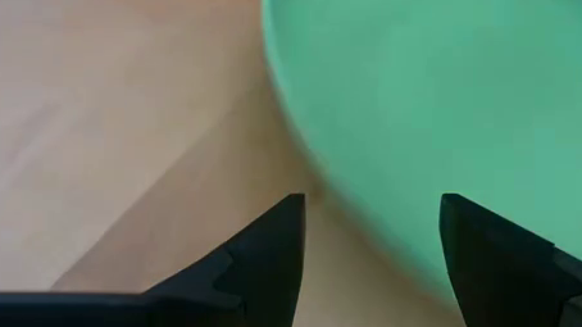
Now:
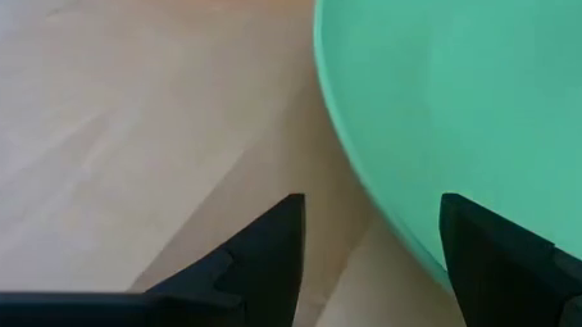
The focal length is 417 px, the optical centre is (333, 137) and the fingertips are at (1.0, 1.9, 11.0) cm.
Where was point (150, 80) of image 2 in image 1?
[97, 73]
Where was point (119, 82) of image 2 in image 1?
[65, 74]
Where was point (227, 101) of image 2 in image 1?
[174, 99]
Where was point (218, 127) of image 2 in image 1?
[164, 123]
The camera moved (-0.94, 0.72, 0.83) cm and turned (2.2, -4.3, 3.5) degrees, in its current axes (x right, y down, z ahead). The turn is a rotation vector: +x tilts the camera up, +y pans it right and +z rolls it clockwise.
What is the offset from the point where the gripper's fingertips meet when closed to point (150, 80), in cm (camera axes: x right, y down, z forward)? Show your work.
Same point in image 1: (97, 73)
Lens distortion: small
Corrected for the turn = (97, 73) rotated by (-2.2, 4.3, -3.5) degrees = (135, 104)
Shift in y = 104 − 80 = 24 px
Pixels from centre = 104 − 137 = -33 px
Depth = (focal length × move down − pixels from centre × move ahead) ÷ shift = (417 × 0.72 − (-33) × 0.83) ÷ 24 = (300.24 − (-27.39)) ÷ 24 = 327.63 ÷ 24 = 13.7 cm
Right of the camera = (x − centre x) × depth ÷ focal length = (150 − 333) × 13.7 ÷ 417 = -6.0 cm
Down from the camera = (y − centre y) × depth ÷ focal length = (80 − 137) × 13.7 ÷ 417 = -1.9 cm
Offset = (right, down, depth) − fingertips = (-6.0, -1.9, 13.7) − (1.0, 1.9, 11.0) = (-7.0, -3.8, 2.7) cm
Would closing now pinch that exact spot? no
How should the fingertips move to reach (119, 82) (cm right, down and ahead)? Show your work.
Same point in image 1: (65, 74)
Lens distortion: small
Corrected for the turn = (65, 74) rotated by (-2.2, 4.3, -3.5) degrees = (106, 107)
Shift in y = 107 − 82 = 25 px
Pixels from centre = 107 − 137 = -30 px
Depth = (focal length × move down − pixels from centre × move ahead) ÷ shift = (417 × 0.72 − (-30) × 0.83) ÷ 25 = (300.24 − (-24.9)) ÷ 25 = 325.14 ÷ 25 = 13.0 cm
Right of the camera = (x − centre x) × depth ÷ focal length = (119 − 333) × 13.0 ÷ 417 = -6.7 cm
Down from the camera = (y − centre y) × depth ÷ focal length = (82 − 137) × 13.0 ÷ 417 = -1.7 cm
Offset = (right, down, depth) − fingertips = (-6.7, -1.7, 13.0) − (1.0, 1.9, 11.0) = (-7.7, -3.6, 2.0) cm
Would closing now pinch that exact spot? no
